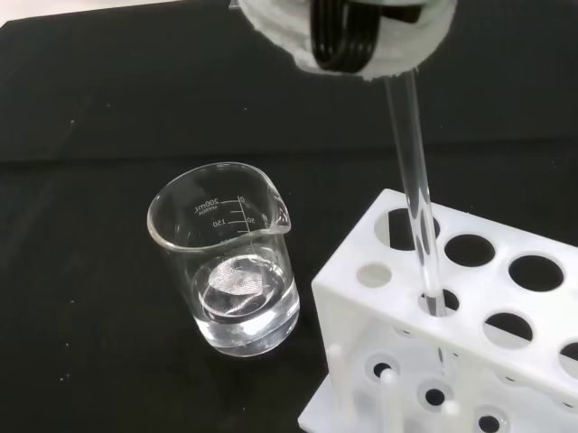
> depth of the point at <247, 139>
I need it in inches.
It's roughly 19 inches from the lens.
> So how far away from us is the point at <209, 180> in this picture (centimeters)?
Estimated at 31 centimeters.
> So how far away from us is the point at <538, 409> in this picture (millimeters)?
It's roughly 278 millimeters from the lens.
